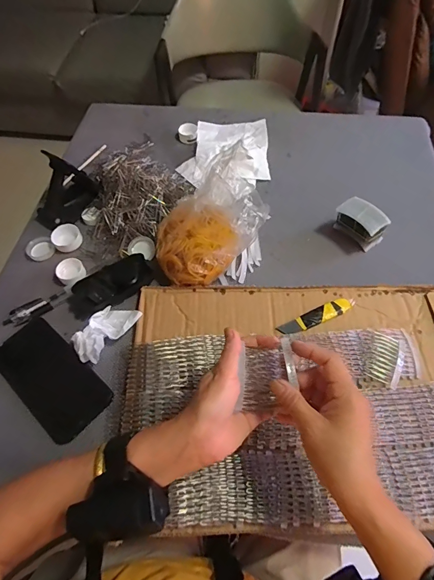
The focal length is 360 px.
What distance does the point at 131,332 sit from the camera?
19.04 inches

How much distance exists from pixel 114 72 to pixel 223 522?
6.203 ft

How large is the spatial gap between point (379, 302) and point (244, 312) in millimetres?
187

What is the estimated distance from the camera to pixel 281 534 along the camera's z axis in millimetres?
357

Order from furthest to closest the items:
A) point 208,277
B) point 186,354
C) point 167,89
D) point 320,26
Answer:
point 320,26
point 167,89
point 208,277
point 186,354

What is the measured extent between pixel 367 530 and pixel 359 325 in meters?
0.264

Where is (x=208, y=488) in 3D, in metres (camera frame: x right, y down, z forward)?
(-0.009, 0.202, 0.366)

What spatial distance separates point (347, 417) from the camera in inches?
11.26

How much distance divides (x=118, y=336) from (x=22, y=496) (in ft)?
0.689

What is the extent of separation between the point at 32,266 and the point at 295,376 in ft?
1.434

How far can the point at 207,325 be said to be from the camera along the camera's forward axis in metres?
0.481

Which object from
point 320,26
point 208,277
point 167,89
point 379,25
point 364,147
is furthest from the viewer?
point 320,26

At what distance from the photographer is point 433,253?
53.7 centimetres

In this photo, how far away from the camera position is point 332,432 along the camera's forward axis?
11.14 inches

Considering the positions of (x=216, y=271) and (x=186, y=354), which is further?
(x=216, y=271)

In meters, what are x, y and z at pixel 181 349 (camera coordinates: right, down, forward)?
(-0.044, 0.074, 0.450)

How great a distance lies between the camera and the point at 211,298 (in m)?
0.501

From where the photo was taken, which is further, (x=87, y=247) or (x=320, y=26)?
(x=320, y=26)

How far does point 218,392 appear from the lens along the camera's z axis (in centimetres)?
31.4

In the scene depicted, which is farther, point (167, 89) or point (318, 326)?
point (167, 89)

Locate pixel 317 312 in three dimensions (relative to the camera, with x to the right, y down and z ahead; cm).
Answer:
(13.5, 3.0, 48.2)

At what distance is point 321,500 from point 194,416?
0.565 feet

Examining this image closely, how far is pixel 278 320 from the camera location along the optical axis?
18.83 inches
